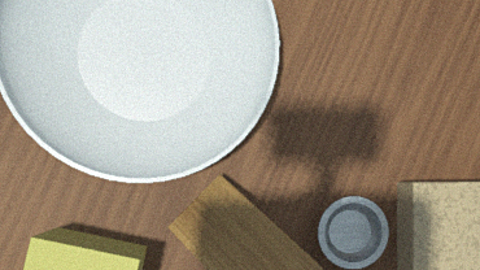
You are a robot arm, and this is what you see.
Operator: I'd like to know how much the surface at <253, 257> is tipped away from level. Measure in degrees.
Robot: 41
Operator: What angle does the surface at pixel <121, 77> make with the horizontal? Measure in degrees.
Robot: 0
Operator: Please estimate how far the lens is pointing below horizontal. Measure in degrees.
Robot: 84
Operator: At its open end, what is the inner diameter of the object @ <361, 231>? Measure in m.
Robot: 0.041
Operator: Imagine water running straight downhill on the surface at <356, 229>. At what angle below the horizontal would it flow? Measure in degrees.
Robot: 0
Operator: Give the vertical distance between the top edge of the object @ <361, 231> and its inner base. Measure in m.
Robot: 0.010
